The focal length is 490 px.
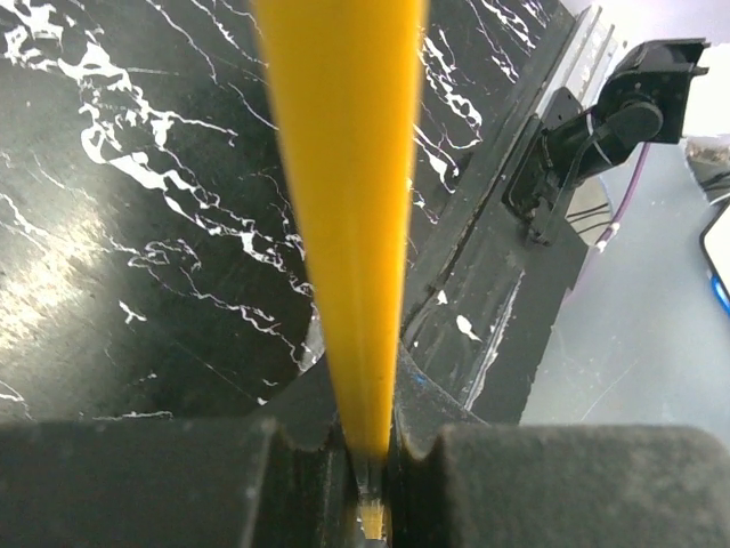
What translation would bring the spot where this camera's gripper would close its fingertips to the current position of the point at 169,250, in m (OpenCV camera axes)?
(-0.115, -0.033, 0.140)

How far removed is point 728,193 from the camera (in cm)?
72.0

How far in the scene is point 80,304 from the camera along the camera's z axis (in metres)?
0.26

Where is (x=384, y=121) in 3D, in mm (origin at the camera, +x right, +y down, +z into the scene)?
(1, -11, 36)

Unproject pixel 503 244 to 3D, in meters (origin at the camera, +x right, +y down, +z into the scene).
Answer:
(0.126, -0.026, 0.445)

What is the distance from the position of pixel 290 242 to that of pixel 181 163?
8.3 cm

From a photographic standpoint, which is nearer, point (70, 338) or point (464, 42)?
point (70, 338)

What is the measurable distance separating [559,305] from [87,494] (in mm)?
477

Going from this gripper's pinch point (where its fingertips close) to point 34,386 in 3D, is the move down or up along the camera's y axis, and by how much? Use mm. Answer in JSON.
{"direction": "down", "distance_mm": 35}

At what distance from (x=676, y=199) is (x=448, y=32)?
0.40 meters

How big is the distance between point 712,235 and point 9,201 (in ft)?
2.53

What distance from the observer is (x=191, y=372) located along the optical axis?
279 millimetres

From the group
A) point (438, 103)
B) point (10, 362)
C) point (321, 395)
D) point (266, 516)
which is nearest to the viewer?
point (266, 516)

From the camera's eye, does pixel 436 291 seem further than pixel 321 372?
Yes

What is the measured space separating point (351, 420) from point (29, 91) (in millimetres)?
294

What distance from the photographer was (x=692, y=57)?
38.7 cm

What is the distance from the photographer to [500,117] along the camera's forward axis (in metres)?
0.49

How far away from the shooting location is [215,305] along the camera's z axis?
29.6 centimetres

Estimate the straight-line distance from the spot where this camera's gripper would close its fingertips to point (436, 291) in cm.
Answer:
24.9

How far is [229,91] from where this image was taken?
0.34 m

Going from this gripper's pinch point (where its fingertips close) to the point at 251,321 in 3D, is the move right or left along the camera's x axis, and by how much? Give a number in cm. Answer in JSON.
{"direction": "left", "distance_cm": 7.1}

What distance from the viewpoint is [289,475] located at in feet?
0.14

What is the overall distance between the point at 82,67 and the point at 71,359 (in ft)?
0.55

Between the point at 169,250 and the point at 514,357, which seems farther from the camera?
the point at 514,357

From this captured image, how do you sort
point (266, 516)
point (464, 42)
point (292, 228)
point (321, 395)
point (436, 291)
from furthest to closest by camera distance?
point (464, 42) > point (436, 291) > point (292, 228) > point (321, 395) > point (266, 516)

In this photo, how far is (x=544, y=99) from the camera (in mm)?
536

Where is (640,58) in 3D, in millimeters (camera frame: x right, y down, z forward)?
(229, -178, 401)
